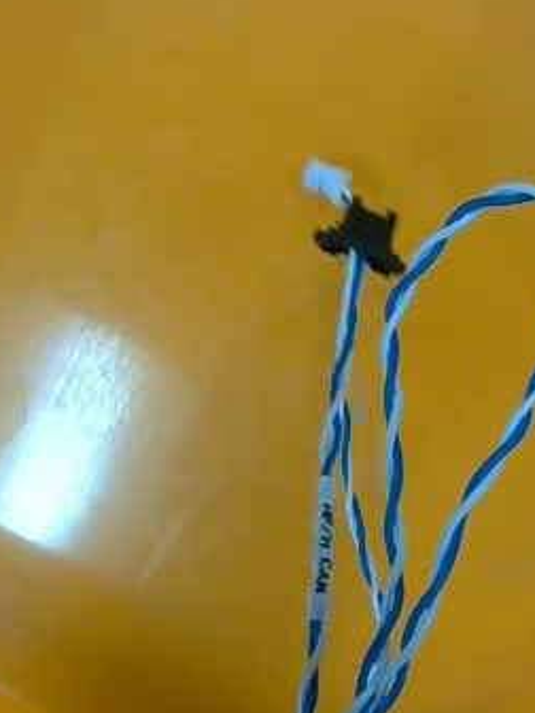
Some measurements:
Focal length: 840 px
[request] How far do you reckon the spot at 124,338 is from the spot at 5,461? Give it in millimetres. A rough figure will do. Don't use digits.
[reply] Forty-three millimetres
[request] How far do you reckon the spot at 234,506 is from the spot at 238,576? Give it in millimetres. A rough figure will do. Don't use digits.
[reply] Nineteen millimetres
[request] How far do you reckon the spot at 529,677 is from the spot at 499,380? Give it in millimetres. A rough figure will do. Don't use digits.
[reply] Seventy-eight millimetres
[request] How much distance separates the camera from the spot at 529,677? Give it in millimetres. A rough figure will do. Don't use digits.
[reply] One hundred ninety-five millimetres
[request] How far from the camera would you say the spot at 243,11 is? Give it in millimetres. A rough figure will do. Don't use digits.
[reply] One hundred fifty-seven millimetres
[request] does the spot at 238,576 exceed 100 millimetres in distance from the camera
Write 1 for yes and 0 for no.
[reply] 1
